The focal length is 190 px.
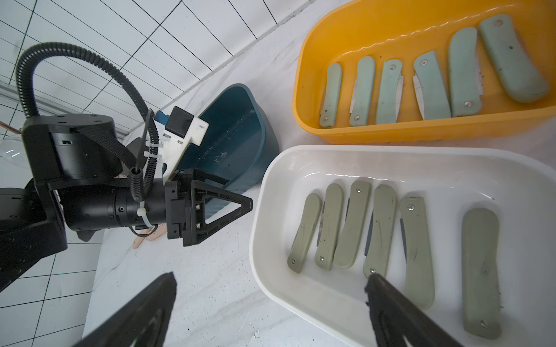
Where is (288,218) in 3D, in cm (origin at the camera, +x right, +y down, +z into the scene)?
(2.7, 6.1, 28.1)

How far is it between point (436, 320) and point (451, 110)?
19.5cm

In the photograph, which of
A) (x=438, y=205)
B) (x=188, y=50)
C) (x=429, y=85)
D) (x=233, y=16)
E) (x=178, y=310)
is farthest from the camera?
(x=188, y=50)

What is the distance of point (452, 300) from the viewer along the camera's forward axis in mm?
175

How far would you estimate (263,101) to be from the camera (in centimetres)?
38.2

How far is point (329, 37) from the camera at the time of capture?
10.85 inches

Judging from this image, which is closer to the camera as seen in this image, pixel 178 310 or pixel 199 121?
pixel 199 121

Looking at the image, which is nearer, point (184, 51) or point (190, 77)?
point (184, 51)

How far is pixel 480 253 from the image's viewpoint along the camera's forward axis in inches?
6.61

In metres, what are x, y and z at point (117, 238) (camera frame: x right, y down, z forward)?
(-0.462, 0.183, 0.589)

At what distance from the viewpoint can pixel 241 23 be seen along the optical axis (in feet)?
1.425

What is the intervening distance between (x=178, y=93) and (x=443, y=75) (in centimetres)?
63.9

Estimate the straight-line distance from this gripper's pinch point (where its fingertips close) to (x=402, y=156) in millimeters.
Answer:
166

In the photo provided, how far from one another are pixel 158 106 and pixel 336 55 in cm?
60.6

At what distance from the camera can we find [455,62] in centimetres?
21.1

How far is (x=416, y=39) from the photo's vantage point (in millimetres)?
246

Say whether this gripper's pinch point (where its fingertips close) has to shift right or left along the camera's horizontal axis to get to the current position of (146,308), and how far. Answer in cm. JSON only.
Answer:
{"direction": "left", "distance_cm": 4.8}

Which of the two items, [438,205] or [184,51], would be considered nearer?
[438,205]

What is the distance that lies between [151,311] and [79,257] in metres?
0.806

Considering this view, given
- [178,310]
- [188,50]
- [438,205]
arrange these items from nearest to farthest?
[438,205] → [178,310] → [188,50]

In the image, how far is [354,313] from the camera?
20.0 centimetres

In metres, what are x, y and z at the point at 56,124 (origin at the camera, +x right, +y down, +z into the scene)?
(-0.200, -0.043, 0.181)

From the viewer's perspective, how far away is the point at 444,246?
188 millimetres

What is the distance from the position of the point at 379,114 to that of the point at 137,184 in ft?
0.978

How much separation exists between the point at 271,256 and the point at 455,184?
213 mm

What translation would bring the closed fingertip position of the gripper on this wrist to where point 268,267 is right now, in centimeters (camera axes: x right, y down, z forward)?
(-0.2, 5.9, 14.6)

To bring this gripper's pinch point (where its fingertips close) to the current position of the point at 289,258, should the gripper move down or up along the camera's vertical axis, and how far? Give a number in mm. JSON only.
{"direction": "down", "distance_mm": 58}
